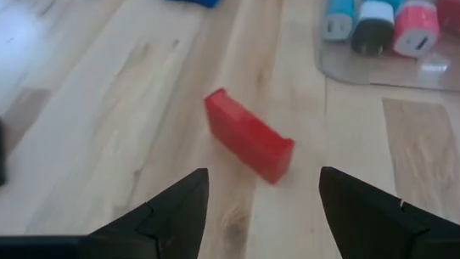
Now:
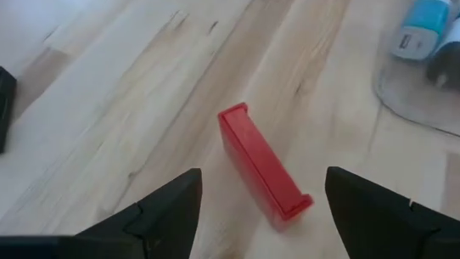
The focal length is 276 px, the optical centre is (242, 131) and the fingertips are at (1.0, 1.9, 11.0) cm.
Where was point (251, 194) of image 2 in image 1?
[243, 161]
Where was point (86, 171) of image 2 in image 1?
[94, 180]
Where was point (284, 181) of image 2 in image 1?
[268, 134]
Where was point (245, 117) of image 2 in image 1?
[226, 96]
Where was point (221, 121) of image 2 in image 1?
[208, 103]
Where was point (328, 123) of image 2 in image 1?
[289, 97]
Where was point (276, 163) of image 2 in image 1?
[259, 123]
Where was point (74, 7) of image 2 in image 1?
[42, 49]
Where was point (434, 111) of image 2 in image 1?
[365, 73]
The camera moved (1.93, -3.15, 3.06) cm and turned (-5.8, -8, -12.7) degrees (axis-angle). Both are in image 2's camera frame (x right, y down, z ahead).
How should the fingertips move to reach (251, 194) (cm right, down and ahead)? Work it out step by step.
In image 1: (243, 161)
Lens distortion: small
With the camera's turn undone = (243, 161) rotated by (5.8, 8, 12.7) degrees = (278, 137)
Shift in y = 137 − 194 = -57 px
Pixels from centre = 137 − 131 = 6 px
Depth = (focal length × move down − pixels from centre × move ahead) / shift = (276 × (-3.15) − 6 × 3.06) / (-57) = (-869.4 − 18.36) / (-57) = -887.76 / (-57) = 15.6 cm
Right of the camera = (x − centre x) × depth / focal length = (251 − 242) × 15.6 / 276 = 0.5 cm
Down from the camera = (y − centre y) × depth / focal length = (194 − 131) × 15.6 / 276 = 3.6 cm
From the fingertips = (right, down, depth) − fingertips = (0.5, 3.6, 15.6) − (1.0, 1.9, 11.0) = (-0.5, 1.7, 4.6) cm
Between the fingers? no
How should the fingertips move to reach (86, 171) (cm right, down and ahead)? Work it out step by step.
In image 1: (94, 180)
Lens distortion: small
With the camera's turn undone = (94, 180) rotated by (5.8, 8, 12.7) degrees = (137, 122)
Shift in x = 137 − 86 = 51 px
Pixels from centre = 137 − 242 = -105 px
Depth = (focal length × move right − pixels from centre × move ahead) / shift = (276 × 1.93 − (-105) × 3.06) / 51 = (532.68 − (-321.3)) / 51 = 853.98 / 51 = 16.7 cm
Right of the camera = (x − centre x) × depth / focal length = (86 − 242) × 16.7 / 276 = -9.4 cm
Down from the camera = (y − centre y) × depth / focal length = (171 − 131) × 16.7 / 276 = 2.4 cm
From the fingertips = (right, down, depth) − fingertips = (-9.4, 2.4, 16.7) − (1.0, 1.9, 11.0) = (-10.4, 0.5, 5.7) cm
Between the fingers? no
